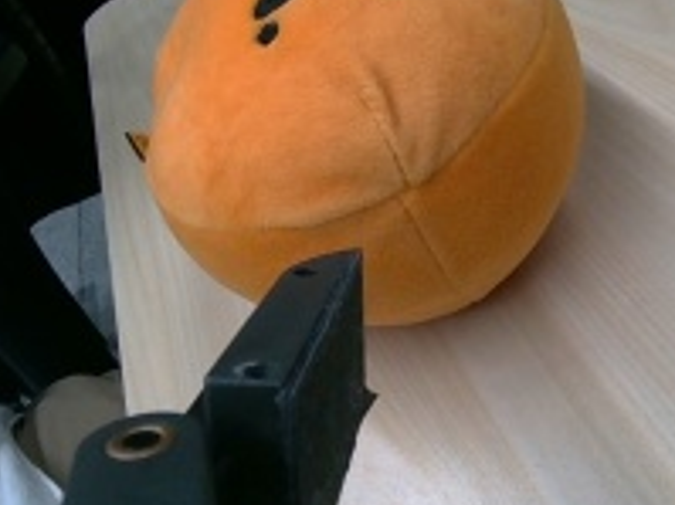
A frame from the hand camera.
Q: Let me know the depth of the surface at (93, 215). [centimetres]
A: 168.9 centimeters
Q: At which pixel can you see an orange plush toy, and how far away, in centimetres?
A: (364, 99), 15.4 centimeters
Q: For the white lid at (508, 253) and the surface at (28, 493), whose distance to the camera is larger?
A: Not in the image
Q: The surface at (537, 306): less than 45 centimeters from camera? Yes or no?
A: Yes
